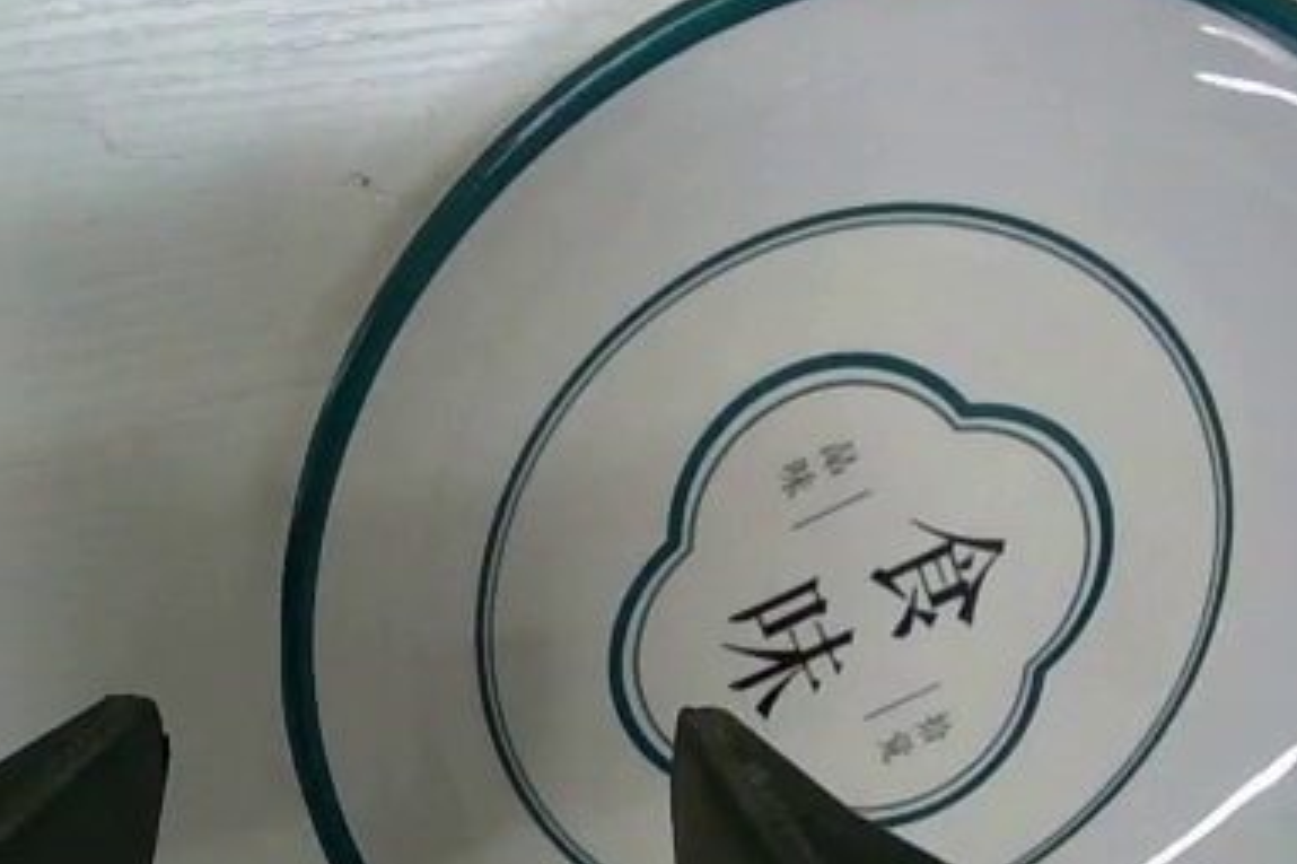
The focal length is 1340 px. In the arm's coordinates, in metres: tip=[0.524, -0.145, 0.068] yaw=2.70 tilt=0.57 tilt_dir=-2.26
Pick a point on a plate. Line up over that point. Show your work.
Plate: at (963, 364)
Spot straight below the gripper: (375, 594)
Offset right in the picture ≈ 0.088 m
Offset up in the picture ≈ 0.031 m
Picture right, in the arm's axes = (cos(yaw), sin(yaw)) = (cos(2.70), sin(2.70)) = (-0.904, 0.427)
Picture up, in the arm's axes = (-sin(yaw), cos(yaw)) = (-0.427, -0.904)
Move = offset right · picture right + offset up · picture up = 0.088 · (-0.904, 0.427) + 0.031 · (-0.427, -0.904) = (-0.093, 0.010) m
Target = tip + move = (0.524, -0.145) + (-0.093, 0.010) = (0.431, -0.135) m
Length of the move = √((-0.093)² + 0.010²) = 0.094 m
Lined up already (within 0.02 m)? 0.094 ≥ 0.02, so no
